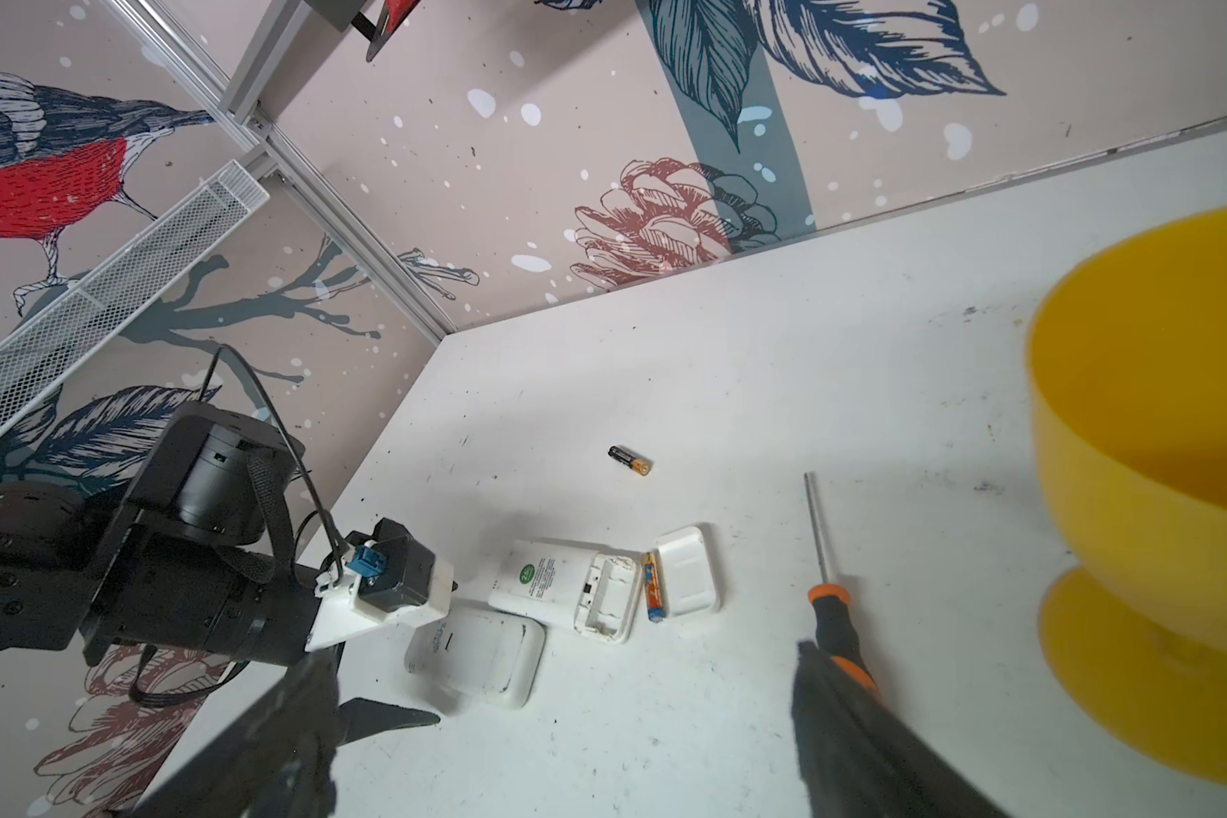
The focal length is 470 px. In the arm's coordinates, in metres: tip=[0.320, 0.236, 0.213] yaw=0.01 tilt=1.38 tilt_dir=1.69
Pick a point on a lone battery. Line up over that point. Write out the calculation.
Lone battery: at (631, 461)
Going straight down, the gripper lands: below the image
Gap right in the image ~ -0.049 m
Gap up in the image ~ 0.231 m
Image right, in the arm's axes = (cos(yaw), sin(yaw)) = (cos(0.01), sin(0.01)) = (1.000, 0.010)
Image up, in the arm's axes = (-sin(yaw), cos(yaw)) = (-0.010, 1.000)
Move = gap right * image right + gap up * image up = -0.049 * (1.000, 0.010) + 0.231 * (-0.010, 1.000) = (-0.051, 0.231) m
New position = tip + move = (0.320, 0.236) + (-0.051, 0.231) = (0.269, 0.467) m
Length of the move = sqrt((-0.051)**2 + 0.231**2) = 0.237 m
Lined up to begin with (within 0.02 m)? 0.237 >= 0.02, so no
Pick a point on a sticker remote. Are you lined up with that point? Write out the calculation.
Sticker remote: at (552, 580)
Going straight down, the gripper lands: below the image
Gap right in the image ~ -0.122 m
Gap up in the image ~ 0.152 m
Image right, in the arm's axes = (cos(yaw), sin(yaw)) = (cos(0.01), sin(0.01)) = (1.000, 0.010)
Image up, in the arm's axes = (-sin(yaw), cos(yaw)) = (-0.010, 1.000)
Move = gap right * image right + gap up * image up = -0.122 * (1.000, 0.010) + 0.152 * (-0.010, 1.000) = (-0.124, 0.151) m
New position = tip + move = (0.320, 0.236) + (-0.124, 0.151) = (0.196, 0.387) m
Length of the move = sqrt((-0.124)**2 + 0.151**2) = 0.195 m
Lined up (within 0.02 m)? 0.195 >= 0.02, so no
